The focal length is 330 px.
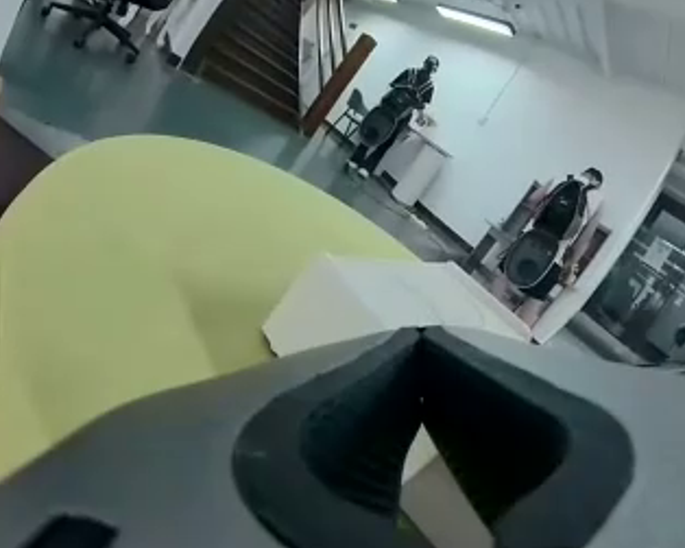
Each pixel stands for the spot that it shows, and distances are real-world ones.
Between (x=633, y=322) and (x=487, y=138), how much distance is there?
153.43 inches

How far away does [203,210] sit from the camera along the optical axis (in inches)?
13.61

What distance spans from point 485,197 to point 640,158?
162.4 centimetres

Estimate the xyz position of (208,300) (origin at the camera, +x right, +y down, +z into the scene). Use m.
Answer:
(-0.101, 0.023, 0.260)

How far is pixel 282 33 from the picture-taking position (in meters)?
3.338

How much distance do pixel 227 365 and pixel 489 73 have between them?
4119 mm

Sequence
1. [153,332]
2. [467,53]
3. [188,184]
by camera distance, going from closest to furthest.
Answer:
[153,332]
[188,184]
[467,53]

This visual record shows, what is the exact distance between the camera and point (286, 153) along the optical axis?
2.446 m

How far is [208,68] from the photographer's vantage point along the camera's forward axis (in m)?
2.510

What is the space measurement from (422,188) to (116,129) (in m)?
2.928

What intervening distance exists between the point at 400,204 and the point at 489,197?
966mm

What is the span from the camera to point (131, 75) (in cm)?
164.2

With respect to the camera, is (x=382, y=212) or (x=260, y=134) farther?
(x=382, y=212)

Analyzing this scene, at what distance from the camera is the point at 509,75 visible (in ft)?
9.658

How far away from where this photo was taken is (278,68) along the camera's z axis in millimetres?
3302

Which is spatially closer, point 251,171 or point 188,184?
point 188,184

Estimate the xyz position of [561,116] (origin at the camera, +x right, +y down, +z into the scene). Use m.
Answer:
(2.211, -1.495, 2.594)

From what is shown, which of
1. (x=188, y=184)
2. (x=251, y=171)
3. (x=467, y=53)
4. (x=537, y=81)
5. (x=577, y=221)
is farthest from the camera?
(x=467, y=53)

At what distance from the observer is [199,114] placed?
1.919 metres

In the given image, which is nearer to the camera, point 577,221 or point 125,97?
point 125,97

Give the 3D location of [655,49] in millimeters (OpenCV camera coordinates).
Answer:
(2627, -1731, 1547)

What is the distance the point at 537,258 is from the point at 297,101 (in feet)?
9.472

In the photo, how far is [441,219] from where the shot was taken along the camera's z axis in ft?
11.657
